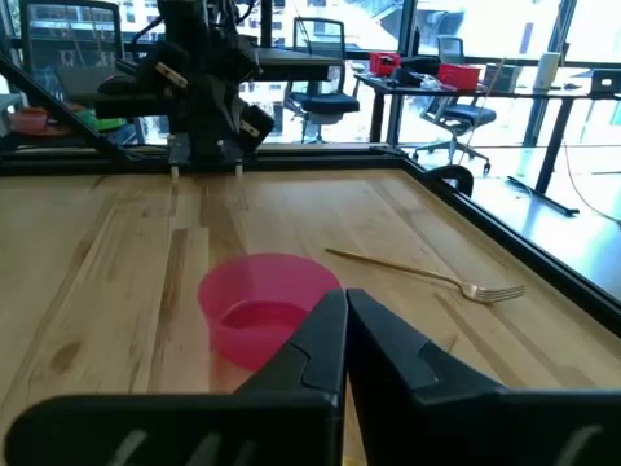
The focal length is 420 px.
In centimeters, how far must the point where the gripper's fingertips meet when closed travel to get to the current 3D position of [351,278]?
34.1

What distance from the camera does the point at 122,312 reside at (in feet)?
1.23

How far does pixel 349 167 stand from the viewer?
0.80m

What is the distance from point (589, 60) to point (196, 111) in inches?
194.03

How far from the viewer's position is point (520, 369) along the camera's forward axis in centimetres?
33.8

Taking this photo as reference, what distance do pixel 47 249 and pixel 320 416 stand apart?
1.723 feet

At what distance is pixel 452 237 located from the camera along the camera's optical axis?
55.2 centimetres

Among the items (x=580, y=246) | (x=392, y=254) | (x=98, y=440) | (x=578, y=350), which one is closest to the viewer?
(x=98, y=440)

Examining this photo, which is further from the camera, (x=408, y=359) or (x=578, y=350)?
(x=578, y=350)

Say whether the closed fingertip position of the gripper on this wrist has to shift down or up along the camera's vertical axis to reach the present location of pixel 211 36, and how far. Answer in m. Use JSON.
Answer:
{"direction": "up", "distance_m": 0.265}

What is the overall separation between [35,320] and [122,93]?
829 mm

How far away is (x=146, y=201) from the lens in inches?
23.66

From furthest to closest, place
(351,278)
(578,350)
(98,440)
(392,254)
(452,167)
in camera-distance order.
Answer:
1. (452,167)
2. (392,254)
3. (351,278)
4. (578,350)
5. (98,440)

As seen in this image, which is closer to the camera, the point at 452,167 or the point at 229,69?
the point at 229,69

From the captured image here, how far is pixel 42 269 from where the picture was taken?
1.408 feet

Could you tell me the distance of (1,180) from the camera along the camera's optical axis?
2.096 ft

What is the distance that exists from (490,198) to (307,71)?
233.2 centimetres

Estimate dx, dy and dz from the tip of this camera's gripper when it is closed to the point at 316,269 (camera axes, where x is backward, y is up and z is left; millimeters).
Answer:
(-269, -14, 4)

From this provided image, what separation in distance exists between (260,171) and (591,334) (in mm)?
544

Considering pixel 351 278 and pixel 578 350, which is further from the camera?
pixel 351 278

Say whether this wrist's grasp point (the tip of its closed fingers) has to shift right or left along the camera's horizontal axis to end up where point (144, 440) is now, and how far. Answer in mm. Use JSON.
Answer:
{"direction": "left", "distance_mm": 24}

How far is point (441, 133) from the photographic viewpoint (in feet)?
12.51

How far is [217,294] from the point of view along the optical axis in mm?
367

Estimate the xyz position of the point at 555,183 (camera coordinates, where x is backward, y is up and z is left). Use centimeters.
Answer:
(-353.5, 42.0, -206.4)

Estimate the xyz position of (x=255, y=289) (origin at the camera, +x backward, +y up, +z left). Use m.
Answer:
(-0.396, -0.053, 0.052)

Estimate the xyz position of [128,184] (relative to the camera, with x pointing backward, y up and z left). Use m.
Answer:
(-0.659, 0.077, 0.288)

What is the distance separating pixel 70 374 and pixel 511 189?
3587 millimetres
